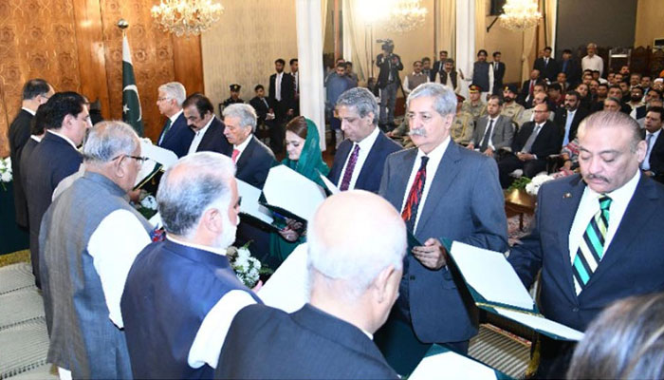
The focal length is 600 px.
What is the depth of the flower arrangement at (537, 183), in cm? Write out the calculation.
Edges: (529, 194), (551, 174)
True size ≈ 29.8 cm
Apparent size = √((551 - 529)² + (194 - 174)²) = 30 px
Distance = focal length × true size / apparent size = 600 × 29.8 / 30 = 596.0 cm
